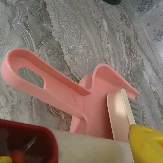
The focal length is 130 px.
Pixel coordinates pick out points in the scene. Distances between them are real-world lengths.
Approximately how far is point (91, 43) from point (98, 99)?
0.097 m

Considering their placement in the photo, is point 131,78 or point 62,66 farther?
point 131,78

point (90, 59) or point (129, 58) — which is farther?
point (129, 58)

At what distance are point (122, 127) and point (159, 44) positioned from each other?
16.09 inches

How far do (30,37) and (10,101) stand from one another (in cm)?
7.7

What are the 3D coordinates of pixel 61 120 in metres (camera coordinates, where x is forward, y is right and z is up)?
(0.140, -0.021, -0.041)

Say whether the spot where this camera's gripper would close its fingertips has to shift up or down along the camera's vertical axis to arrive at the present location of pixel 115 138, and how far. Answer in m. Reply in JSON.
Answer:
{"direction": "down", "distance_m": 0.028}

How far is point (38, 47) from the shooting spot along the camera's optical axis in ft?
0.506

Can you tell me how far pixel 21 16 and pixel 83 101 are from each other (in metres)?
0.121

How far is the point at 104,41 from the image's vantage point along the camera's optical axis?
0.821ft

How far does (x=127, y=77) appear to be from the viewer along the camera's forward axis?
25.7cm

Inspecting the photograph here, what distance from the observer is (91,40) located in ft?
0.739

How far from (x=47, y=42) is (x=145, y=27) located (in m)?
0.412

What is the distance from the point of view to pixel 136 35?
1.231 feet

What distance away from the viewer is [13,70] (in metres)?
0.079

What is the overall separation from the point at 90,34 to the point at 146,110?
0.180m

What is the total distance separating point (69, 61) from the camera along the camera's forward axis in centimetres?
17.6

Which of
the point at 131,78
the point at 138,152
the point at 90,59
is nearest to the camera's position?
the point at 138,152

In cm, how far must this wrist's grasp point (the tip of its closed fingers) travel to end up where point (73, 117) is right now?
4.8

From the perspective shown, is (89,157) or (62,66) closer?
(89,157)

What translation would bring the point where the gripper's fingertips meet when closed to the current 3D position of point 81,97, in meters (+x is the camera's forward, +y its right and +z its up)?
(0.042, -0.004, 0.019)

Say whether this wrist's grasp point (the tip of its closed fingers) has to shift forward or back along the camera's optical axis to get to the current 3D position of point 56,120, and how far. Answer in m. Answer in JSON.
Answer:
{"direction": "forward", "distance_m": 0.043}

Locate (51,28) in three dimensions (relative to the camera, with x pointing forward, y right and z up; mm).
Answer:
(177, -40, 71)

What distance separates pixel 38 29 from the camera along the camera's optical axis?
0.164m

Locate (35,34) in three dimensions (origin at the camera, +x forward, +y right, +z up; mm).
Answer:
(158, -54, 55)

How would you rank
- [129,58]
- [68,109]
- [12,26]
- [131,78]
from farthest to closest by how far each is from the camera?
[129,58] → [131,78] → [12,26] → [68,109]

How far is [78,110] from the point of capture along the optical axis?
11.1 centimetres
